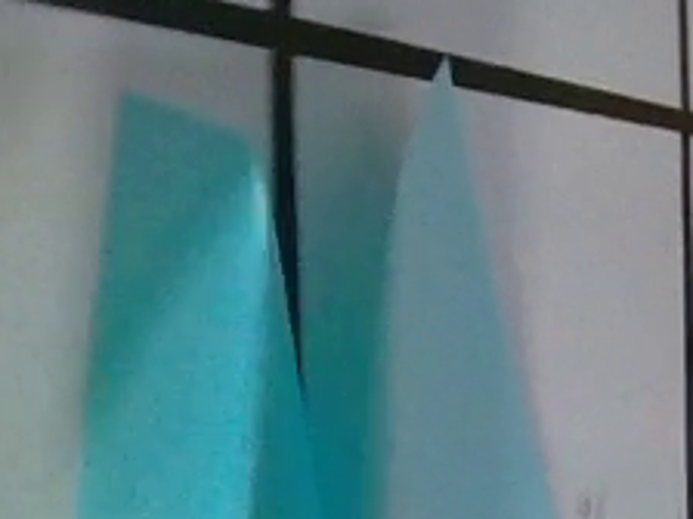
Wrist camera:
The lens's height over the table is 0.086 m.
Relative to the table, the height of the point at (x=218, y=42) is 0.000 m.
